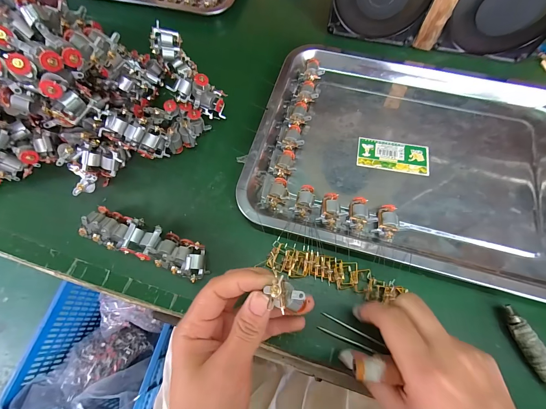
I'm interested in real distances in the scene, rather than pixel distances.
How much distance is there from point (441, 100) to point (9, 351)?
1448 mm

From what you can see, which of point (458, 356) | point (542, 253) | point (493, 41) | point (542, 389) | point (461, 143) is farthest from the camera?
point (493, 41)

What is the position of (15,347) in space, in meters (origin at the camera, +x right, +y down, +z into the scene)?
(-0.913, 0.507, 0.969)

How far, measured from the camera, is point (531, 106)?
1.081ft

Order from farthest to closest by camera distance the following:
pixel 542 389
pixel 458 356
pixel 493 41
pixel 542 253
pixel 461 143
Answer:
pixel 493 41
pixel 461 143
pixel 542 253
pixel 542 389
pixel 458 356

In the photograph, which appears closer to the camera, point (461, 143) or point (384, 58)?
point (461, 143)

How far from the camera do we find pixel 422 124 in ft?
1.090

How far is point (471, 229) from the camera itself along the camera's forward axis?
0.912 ft

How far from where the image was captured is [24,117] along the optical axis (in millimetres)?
268

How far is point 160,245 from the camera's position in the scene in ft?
0.855

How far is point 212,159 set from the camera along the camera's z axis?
1.058ft

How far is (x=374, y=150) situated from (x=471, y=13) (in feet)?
0.724

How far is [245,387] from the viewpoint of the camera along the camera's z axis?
168 millimetres

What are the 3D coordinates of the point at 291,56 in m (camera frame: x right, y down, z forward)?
(0.025, -0.194, 0.358)

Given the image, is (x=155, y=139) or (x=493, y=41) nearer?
(x=155, y=139)

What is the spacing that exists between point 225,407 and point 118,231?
0.608ft

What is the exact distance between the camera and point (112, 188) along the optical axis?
0.306 metres

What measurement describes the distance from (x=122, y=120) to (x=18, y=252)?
0.172 meters

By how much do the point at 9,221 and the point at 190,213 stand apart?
0.654ft

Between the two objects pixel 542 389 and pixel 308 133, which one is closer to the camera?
pixel 542 389

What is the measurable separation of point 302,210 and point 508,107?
29.7 cm

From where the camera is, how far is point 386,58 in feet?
1.336

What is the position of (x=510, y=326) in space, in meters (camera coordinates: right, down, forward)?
(0.204, 0.104, 0.234)
